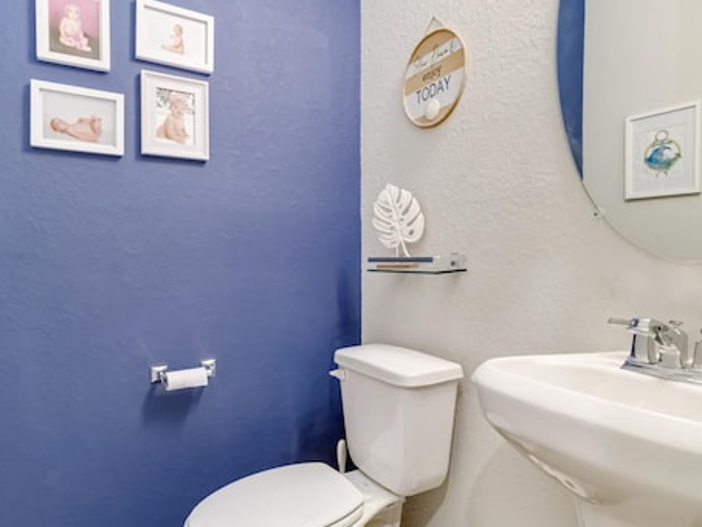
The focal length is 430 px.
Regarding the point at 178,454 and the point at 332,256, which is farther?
the point at 332,256

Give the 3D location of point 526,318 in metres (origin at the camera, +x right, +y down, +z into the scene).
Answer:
(0.43, 0.14, 1.07)

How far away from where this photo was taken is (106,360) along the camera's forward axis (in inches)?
48.1

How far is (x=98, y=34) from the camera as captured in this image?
118 centimetres

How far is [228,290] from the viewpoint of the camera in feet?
4.61

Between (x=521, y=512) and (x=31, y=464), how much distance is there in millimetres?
1295

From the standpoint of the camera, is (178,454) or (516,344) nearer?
(516,344)

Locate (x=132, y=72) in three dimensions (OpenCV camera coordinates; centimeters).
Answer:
(-64, -56, 124)

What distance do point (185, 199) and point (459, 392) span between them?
3.34ft

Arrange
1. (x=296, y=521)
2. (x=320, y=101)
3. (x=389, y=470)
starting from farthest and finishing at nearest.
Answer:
1. (x=320, y=101)
2. (x=389, y=470)
3. (x=296, y=521)

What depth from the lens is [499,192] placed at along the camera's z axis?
114 cm

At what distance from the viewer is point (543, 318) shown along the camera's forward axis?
3.40ft

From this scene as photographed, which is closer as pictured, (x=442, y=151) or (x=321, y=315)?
(x=442, y=151)

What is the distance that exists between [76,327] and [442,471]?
1.12m

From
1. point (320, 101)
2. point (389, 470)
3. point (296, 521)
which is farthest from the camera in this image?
point (320, 101)

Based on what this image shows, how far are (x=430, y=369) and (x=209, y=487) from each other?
845mm

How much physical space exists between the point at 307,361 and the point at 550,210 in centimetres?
95

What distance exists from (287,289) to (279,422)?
1.55 feet

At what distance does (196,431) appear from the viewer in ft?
4.44

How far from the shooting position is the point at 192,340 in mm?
1344

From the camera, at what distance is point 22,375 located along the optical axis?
43.9 inches

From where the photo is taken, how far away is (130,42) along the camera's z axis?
1238 millimetres

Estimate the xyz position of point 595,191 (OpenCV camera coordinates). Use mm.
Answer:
(526, -154, 937)
